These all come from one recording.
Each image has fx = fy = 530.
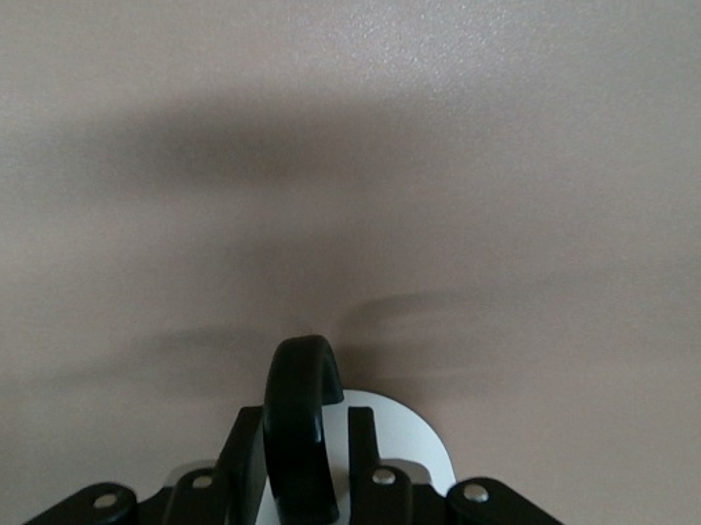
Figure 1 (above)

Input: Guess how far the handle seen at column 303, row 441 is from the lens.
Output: about 13.1 centimeters
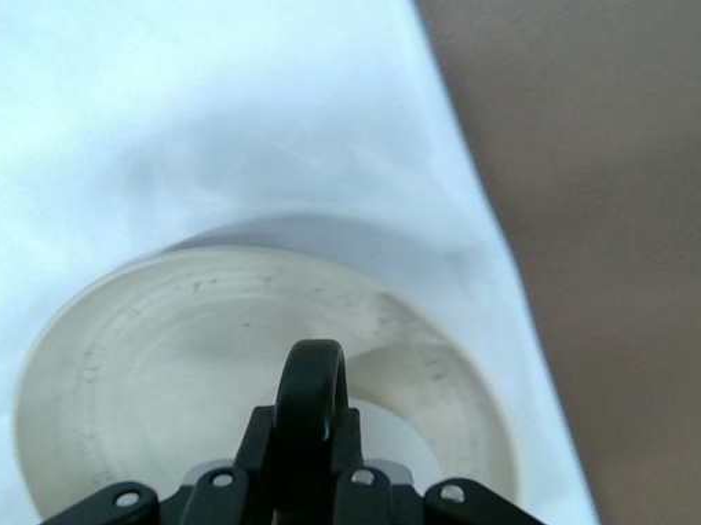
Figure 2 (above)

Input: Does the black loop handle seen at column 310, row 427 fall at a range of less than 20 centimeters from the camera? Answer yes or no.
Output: yes
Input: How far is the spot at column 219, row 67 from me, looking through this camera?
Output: about 20.7 centimeters
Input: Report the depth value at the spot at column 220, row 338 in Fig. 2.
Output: about 24.7 centimeters
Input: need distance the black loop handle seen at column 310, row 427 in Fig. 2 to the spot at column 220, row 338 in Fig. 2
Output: about 11.2 centimeters
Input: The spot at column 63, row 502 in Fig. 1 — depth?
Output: about 11.0 centimeters
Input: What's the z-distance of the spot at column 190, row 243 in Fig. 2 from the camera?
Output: about 23.5 centimeters
